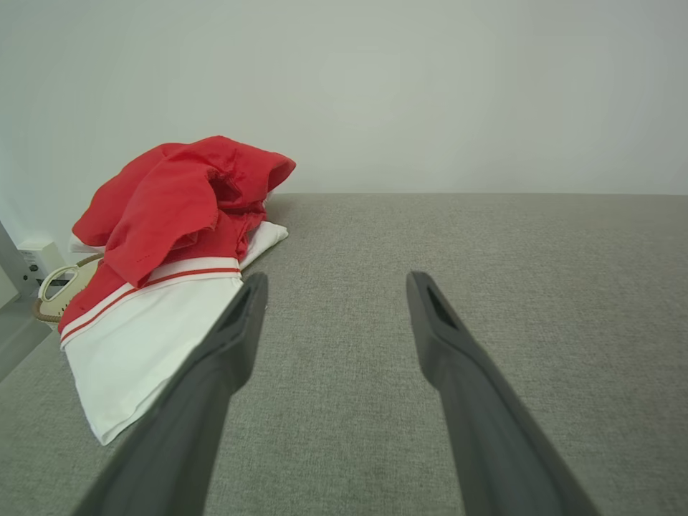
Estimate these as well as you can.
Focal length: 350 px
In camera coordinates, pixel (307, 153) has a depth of 60.1 centimeters.
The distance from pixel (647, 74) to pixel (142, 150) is 83.2 centimeters.
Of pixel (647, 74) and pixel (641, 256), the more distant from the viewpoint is pixel (647, 74).
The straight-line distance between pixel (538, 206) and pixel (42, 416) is 47.9 centimeters.
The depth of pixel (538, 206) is 39.6 centimeters.
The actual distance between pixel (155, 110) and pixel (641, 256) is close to 69.8 centimeters.
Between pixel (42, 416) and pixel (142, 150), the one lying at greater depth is pixel (142, 150).
